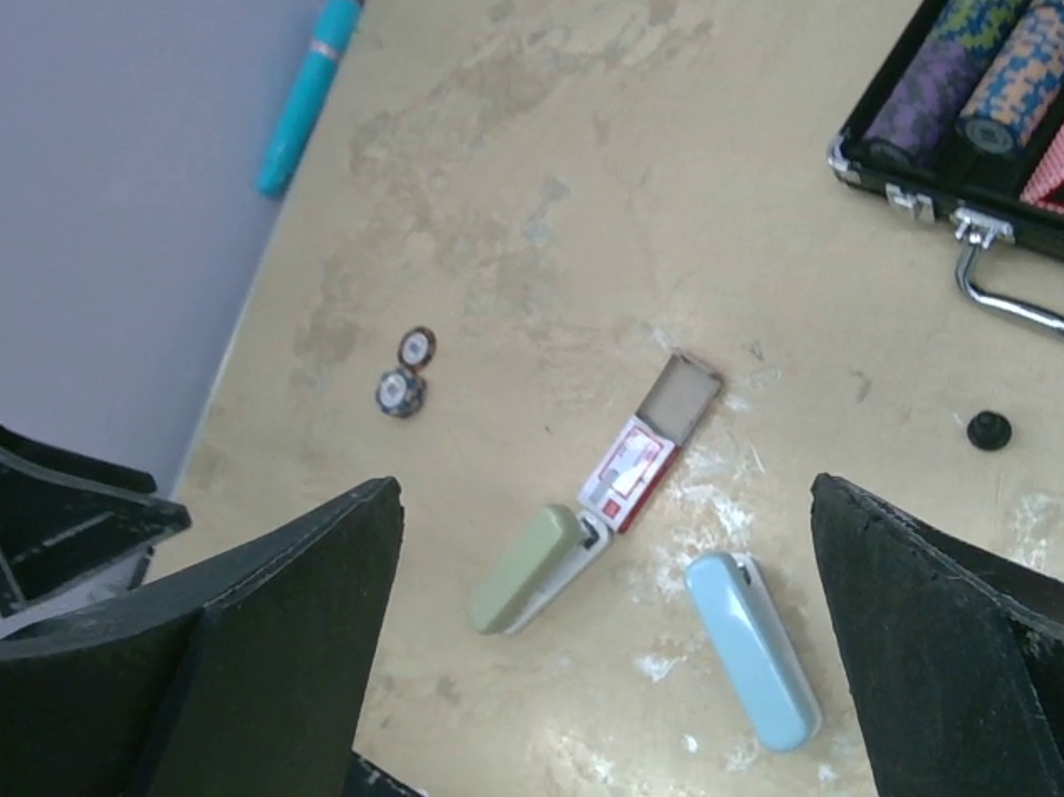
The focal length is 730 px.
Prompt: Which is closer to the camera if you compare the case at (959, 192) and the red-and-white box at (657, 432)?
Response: That's the case.

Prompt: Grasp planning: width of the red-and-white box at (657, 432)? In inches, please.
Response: About 1.5 inches across.

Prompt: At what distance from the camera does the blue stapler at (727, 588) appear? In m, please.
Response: Roughly 0.378 metres.

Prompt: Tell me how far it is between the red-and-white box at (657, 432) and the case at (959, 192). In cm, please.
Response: About 22.3 centimetres.

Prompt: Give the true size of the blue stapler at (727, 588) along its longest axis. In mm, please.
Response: Best guess, 102 millimetres.

